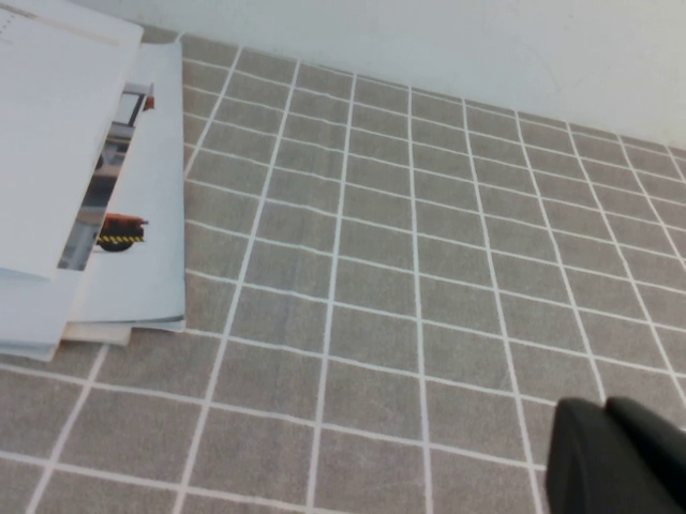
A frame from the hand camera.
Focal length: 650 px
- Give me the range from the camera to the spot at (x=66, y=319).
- about 0.284 m
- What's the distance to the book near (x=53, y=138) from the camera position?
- about 0.354 m
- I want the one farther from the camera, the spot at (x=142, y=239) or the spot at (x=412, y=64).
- the spot at (x=412, y=64)
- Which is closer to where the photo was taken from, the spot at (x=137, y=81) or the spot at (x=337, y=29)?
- the spot at (x=137, y=81)
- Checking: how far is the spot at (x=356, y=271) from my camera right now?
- about 0.369 m
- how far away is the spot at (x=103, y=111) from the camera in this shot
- about 0.390 m
